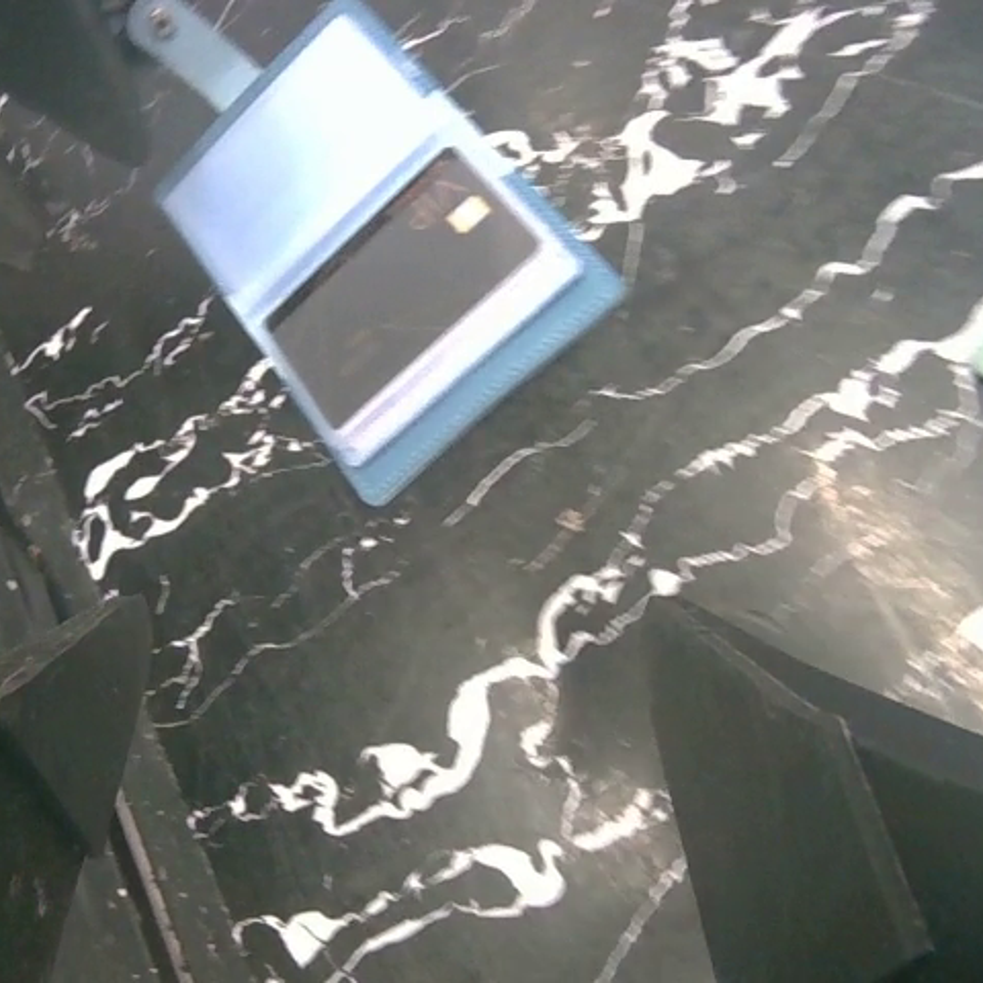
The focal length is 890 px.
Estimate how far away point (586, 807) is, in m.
0.247
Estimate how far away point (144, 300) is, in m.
0.343
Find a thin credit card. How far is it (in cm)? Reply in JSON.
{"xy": [443, 246], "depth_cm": 27.8}
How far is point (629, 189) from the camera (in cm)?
26.9
